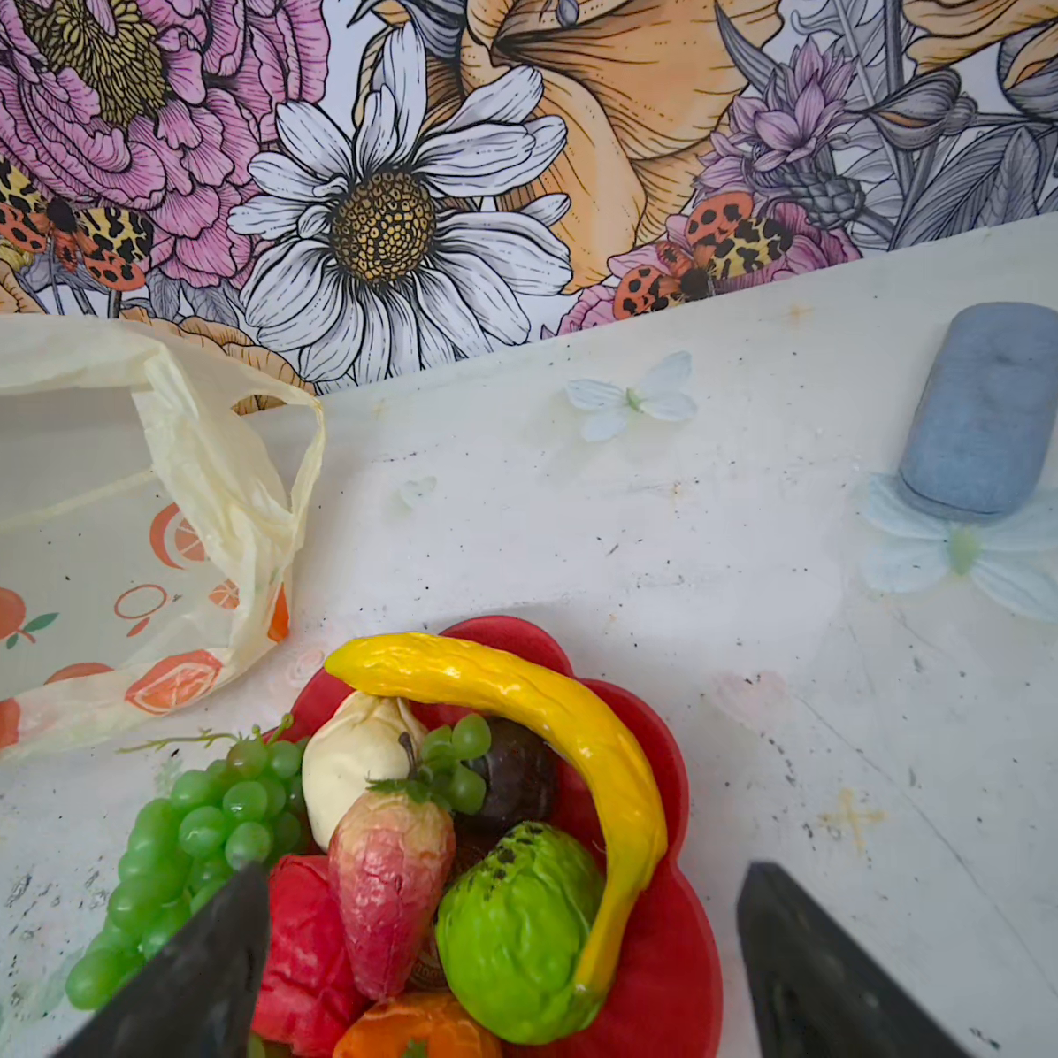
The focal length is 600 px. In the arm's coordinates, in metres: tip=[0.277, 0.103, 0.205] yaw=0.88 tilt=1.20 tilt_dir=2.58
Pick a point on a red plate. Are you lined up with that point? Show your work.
Red plate: pixel (661, 1015)
Going straight down, the gripper lands at: (647, 1017)
Error right in the picture ~ 0.005 m
Error up in the picture ~ 0.000 m
Picture right, in the arm's axes = (cos(yaw), sin(yaw)) = (cos(0.88), sin(0.88)) = (0.637, 0.771)
Picture up, in the arm's axes = (-sin(yaw), cos(yaw)) = (-0.771, 0.637)
Move = error right * picture right + error up * picture up = 0.005 * (0.637, 0.771) + 0.000 * (-0.771, 0.637) = (0.003, 0.004) m
Target = tip + move = (0.277, 0.103) + (0.003, 0.004) = (0.280, 0.107) m
Length of the move = sqrt(0.003**2 + 0.004**2) = 0.005 m
Lined up (within 0.02 m)? 0.005 < 0.02, so yes
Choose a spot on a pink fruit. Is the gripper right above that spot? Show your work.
Pink fruit: pixel (390, 849)
Going straight down, the gripper lands at: (647, 1017)
Error right in the picture ~ -0.080 m
Error up in the picture ~ 0.047 m
Picture right, in the arm's axes = (cos(yaw), sin(yaw)) = (cos(0.88), sin(0.88)) = (0.637, 0.771)
Picture up, in the arm's axes = (-sin(yaw), cos(yaw)) = (-0.771, 0.637)
Move = error right * picture right + error up * picture up = -0.080 * (0.637, 0.771) + 0.047 * (-0.771, 0.637) = (-0.087, -0.032) m
Target = tip + move = (0.277, 0.103) + (-0.087, -0.032) = (0.190, 0.071) m
Length of the move = sqrt((-0.087)**2 + (-0.032)**2) = 0.093 m
Lined up (within 0.02 m)? 0.093 >= 0.02, so no
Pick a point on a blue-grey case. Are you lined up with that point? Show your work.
Blue-grey case: pixel (992, 392)
Going straight down, the gripper lands at: (647, 1017)
Error right in the picture ~ 0.231 m
Error up in the picture ~ 0.252 m
Picture right, in the arm's axes = (cos(yaw), sin(yaw)) = (cos(0.88), sin(0.88)) = (0.637, 0.771)
Picture up, in the arm's axes = (-sin(yaw), cos(yaw)) = (-0.771, 0.637)
Move = error right * picture right + error up * picture up = 0.231 * (0.637, 0.771) + 0.252 * (-0.771, 0.637) = (-0.047, 0.339) m
Target = tip + move = (0.277, 0.103) + (-0.047, 0.339) = (0.230, 0.442) m
Length of the move = sqrt((-0.047)**2 + 0.339**2) = 0.342 m
Lined up (within 0.02 m)? 0.342 >= 0.02, so no
